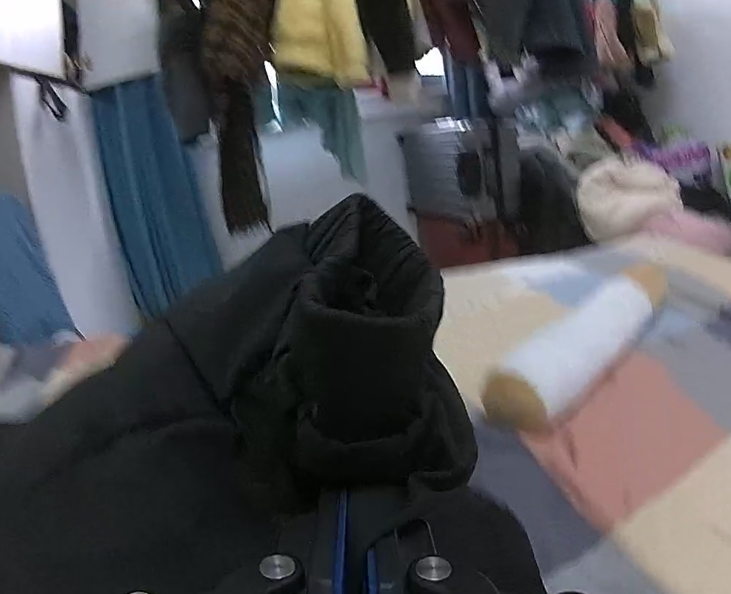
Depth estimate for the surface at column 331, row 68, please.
1.05 meters

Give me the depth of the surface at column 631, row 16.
1.26 meters

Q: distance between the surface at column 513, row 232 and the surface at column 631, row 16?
1.07 meters

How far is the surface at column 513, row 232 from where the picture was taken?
1.81 meters

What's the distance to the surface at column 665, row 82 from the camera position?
1.53 meters

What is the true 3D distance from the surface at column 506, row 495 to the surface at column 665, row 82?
2.07 meters

